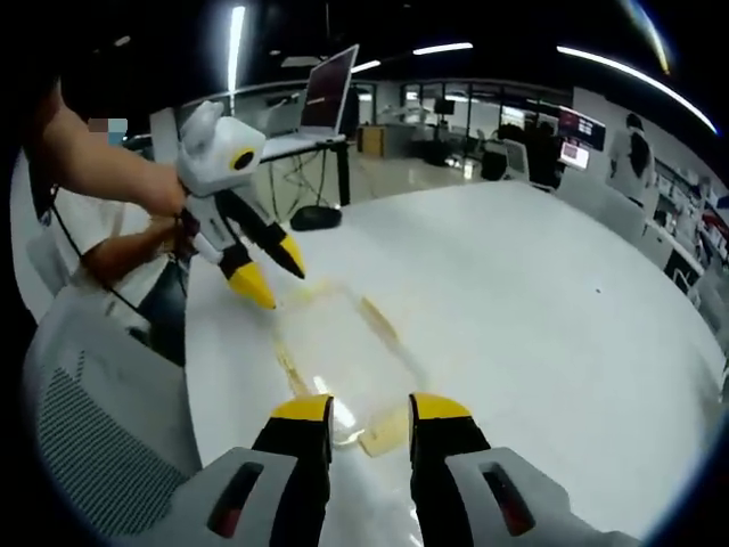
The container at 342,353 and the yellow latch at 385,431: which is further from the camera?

container

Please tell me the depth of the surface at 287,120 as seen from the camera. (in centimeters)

420.3

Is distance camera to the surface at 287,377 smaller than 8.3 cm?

no

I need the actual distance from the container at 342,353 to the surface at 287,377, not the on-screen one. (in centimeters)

5.9

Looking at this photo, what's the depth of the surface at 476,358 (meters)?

0.220

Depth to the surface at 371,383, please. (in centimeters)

20.4

